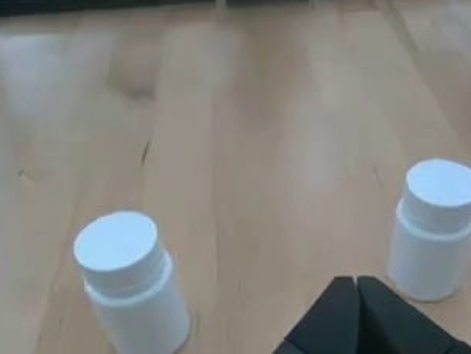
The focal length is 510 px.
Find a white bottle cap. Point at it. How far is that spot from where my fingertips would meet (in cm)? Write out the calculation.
Where the fingertips would meet: at (355, 310), depth ≈ 10.9 cm
White bottle cap: at (119, 253), depth ≈ 21.3 cm
Ahead = object depth - fingertip depth = 21.3 - 10.9 = 10.4 cm
Right of the fingertips ≈ -8.9 cm
Down from the fingertips ≈ -0.6 cm
Distance = sqrt(ahead^2 + right^2 + down^2) = sqrt(10.4^2 + (-8.9)^2 + (-0.6)^2) = 13.7 cm
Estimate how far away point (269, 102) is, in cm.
42.7
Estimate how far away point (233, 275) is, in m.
0.292
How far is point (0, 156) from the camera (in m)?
0.376
